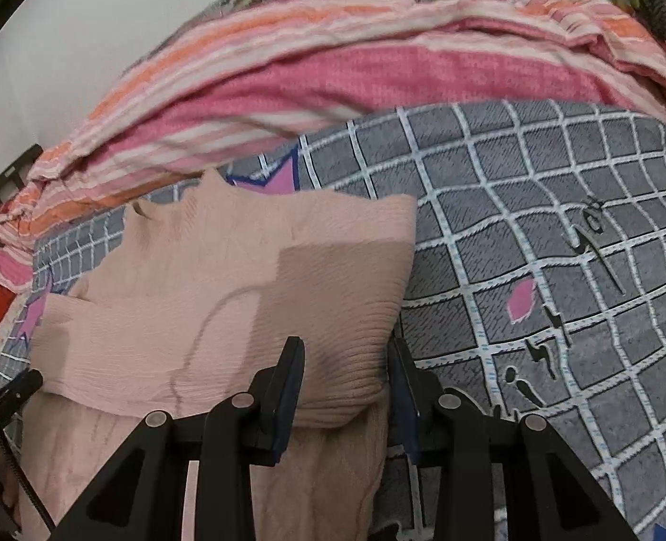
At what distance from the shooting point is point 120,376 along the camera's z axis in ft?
0.483

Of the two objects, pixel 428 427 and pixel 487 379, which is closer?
pixel 428 427

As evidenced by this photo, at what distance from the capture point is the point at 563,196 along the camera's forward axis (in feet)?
0.504

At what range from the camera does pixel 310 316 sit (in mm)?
142

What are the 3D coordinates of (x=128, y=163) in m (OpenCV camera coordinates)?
(-0.259, -0.135, 0.287)

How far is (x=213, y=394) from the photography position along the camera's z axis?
5.08 inches

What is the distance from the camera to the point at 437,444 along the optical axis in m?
0.065

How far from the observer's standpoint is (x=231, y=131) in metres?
0.255

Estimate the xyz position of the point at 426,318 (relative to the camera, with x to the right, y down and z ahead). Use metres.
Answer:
(0.048, 0.025, 0.145)

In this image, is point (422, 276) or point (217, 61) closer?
point (422, 276)

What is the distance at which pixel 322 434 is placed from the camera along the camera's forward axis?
0.355 ft

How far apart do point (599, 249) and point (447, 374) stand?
0.428ft

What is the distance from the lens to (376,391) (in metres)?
0.109

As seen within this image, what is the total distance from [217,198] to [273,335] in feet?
0.514

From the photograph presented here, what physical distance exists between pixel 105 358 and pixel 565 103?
0.410 metres

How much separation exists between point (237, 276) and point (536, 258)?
7.31 inches

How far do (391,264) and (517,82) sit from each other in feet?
0.659

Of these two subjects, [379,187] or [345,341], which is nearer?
[345,341]

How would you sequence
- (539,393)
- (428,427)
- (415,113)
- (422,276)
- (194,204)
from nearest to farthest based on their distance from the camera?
(428,427) → (539,393) → (422,276) → (415,113) → (194,204)

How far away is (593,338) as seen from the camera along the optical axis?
0.105 meters

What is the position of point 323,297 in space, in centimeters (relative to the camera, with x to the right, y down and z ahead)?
(-0.5, 1.3, 14.7)

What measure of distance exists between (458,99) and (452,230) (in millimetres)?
118

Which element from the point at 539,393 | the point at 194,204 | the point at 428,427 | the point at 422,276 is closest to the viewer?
the point at 428,427
